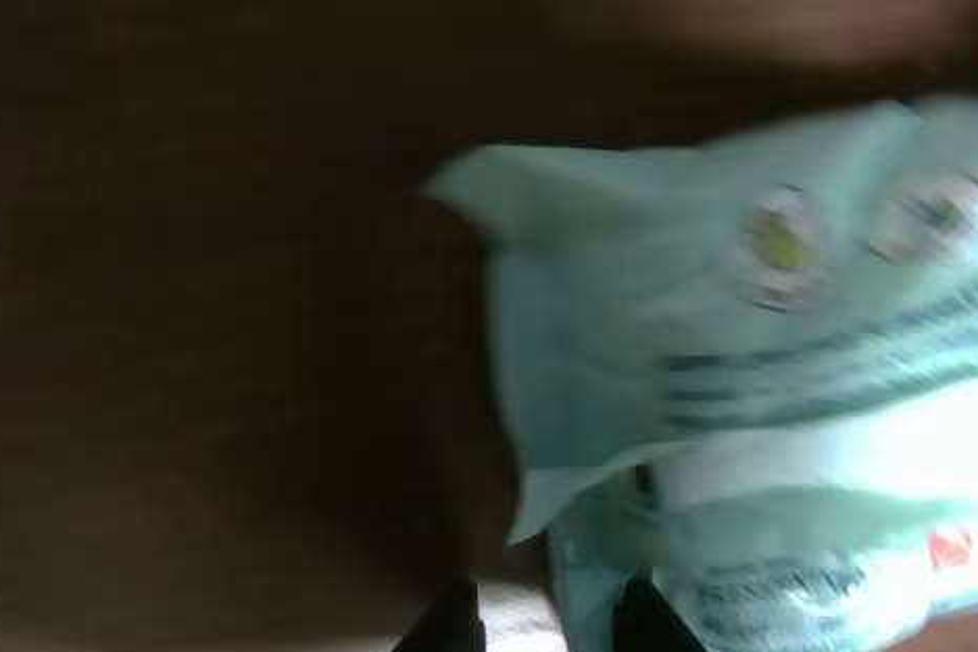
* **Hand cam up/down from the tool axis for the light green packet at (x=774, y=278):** up
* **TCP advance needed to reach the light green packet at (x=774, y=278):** 0.6 centimeters
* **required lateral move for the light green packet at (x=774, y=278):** right
